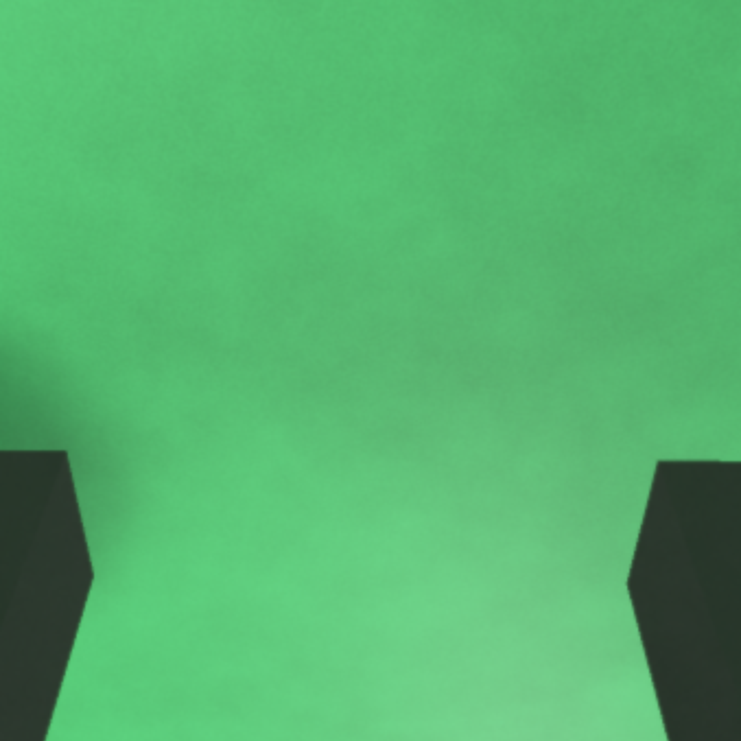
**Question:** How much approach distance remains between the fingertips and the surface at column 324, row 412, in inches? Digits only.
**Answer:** 2.8

